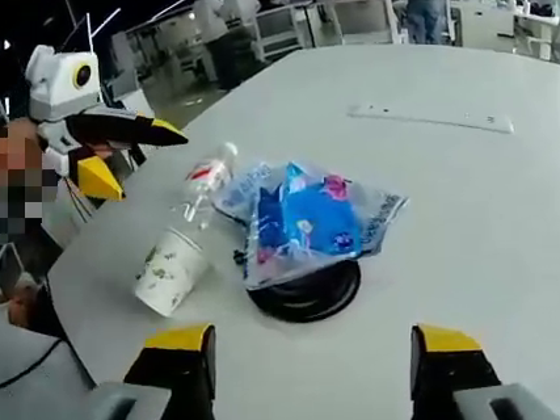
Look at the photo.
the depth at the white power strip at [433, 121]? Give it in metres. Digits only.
0.394

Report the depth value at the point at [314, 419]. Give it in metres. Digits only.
0.168

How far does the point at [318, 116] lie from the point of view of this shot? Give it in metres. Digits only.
0.507

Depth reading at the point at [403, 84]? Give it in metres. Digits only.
0.525

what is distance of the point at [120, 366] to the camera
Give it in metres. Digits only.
0.241

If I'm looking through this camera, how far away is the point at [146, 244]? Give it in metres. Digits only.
0.381

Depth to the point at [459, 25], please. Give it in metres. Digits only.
1.868

